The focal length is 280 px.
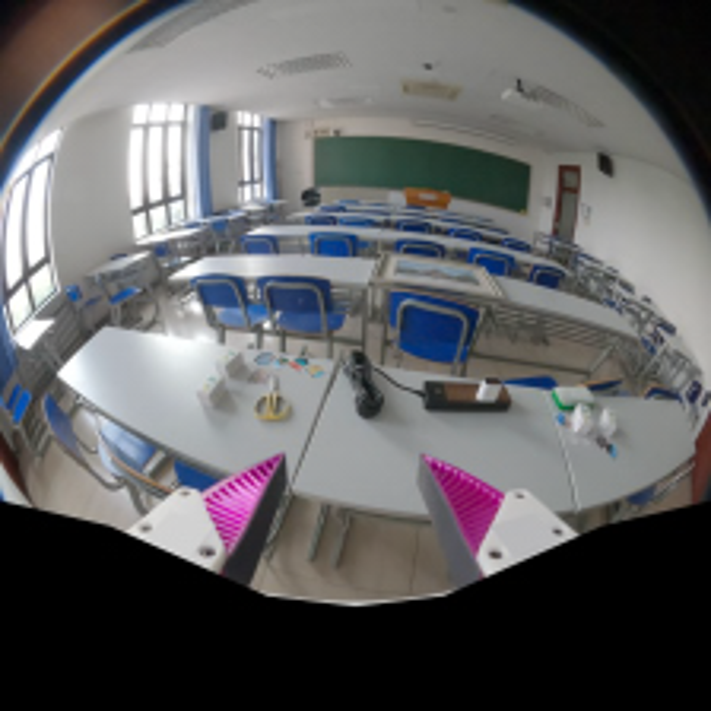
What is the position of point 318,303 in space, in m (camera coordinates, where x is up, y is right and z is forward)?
(0.244, -0.175, 1.296)

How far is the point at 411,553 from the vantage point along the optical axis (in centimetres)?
96.8

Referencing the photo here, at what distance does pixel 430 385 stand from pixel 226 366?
52.5cm

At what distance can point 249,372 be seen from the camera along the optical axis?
717 mm

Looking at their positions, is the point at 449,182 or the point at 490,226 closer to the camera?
the point at 490,226

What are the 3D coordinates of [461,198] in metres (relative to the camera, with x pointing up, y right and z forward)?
(3.848, 2.610, 5.701)

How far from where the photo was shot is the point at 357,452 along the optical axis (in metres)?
0.531

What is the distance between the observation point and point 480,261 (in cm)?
191.8

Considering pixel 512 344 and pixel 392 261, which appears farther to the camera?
pixel 512 344

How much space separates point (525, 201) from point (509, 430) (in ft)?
24.510

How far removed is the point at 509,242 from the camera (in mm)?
2521

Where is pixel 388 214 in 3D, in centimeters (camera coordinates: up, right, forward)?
(179.2, 42.0, 322.0)

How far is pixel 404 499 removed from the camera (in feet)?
1.461

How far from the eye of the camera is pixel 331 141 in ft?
17.413

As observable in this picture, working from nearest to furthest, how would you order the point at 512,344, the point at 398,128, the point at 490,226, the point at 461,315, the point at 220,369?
the point at 220,369, the point at 461,315, the point at 512,344, the point at 490,226, the point at 398,128

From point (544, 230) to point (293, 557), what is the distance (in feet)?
26.656

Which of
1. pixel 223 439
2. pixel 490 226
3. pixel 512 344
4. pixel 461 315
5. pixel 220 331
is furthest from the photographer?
pixel 490 226

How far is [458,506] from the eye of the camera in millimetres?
92

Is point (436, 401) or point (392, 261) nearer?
point (436, 401)

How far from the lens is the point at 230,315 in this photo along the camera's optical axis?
1646mm

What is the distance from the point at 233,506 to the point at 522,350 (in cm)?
270.4

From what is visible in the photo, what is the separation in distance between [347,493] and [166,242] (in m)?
3.405

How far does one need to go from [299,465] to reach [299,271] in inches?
43.17
